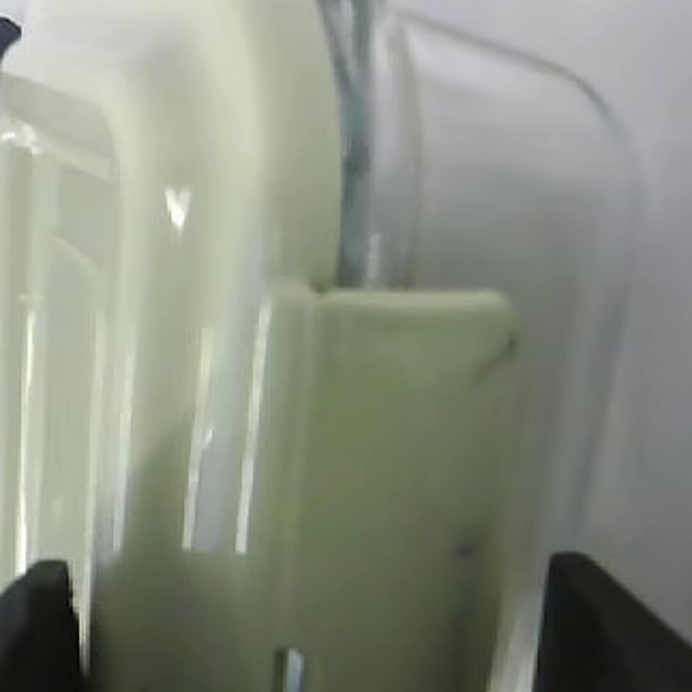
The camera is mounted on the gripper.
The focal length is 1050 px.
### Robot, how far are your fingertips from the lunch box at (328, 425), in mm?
~45 millimeters

